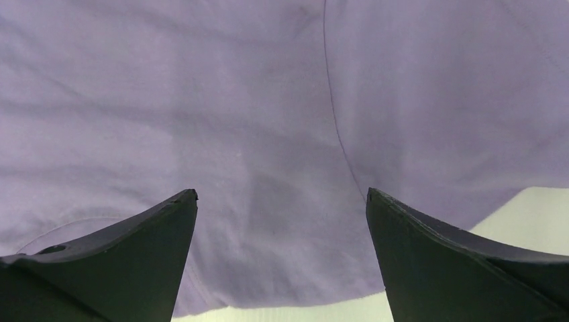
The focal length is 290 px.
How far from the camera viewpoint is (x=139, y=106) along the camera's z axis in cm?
21.0

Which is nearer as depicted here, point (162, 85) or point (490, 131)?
point (490, 131)

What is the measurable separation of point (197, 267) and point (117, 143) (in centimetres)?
10.9

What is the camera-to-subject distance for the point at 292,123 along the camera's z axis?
19.9 centimetres

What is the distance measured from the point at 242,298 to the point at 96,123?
170 millimetres

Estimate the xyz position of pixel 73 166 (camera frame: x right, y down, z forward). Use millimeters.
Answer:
(-160, 3, 219)

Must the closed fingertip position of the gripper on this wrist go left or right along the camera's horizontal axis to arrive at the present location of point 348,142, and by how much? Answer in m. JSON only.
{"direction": "right", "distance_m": 0.045}

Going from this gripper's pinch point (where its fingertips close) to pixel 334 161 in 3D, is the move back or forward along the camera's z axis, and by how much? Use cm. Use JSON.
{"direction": "forward", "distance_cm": 4.8}

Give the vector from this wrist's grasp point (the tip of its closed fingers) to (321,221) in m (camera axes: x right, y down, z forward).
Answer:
(0.028, 0.024, 0.052)

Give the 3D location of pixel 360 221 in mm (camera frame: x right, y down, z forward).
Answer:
(53, 40, 198)

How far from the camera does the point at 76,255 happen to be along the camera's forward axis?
0.066 m

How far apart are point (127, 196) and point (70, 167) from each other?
50 mm

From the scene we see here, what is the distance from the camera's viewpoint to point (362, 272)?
20.1cm

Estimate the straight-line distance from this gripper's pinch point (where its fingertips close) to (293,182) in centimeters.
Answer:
5.3

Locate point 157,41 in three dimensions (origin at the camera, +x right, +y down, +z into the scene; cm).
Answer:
(-9.0, -8.6, 20.6)

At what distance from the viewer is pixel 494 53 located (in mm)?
182

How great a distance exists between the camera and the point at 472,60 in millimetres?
183

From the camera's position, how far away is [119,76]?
21.1 cm

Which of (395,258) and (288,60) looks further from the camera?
(288,60)

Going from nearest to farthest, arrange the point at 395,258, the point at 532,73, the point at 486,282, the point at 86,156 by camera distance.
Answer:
1. the point at 486,282
2. the point at 395,258
3. the point at 532,73
4. the point at 86,156

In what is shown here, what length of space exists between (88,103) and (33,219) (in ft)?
0.339

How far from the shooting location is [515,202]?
0.187 meters

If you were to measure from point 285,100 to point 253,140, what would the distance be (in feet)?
0.116

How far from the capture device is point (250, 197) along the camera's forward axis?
0.676 feet

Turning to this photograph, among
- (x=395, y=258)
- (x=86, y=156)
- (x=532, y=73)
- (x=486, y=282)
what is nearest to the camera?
(x=486, y=282)

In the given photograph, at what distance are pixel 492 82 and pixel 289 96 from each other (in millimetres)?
130
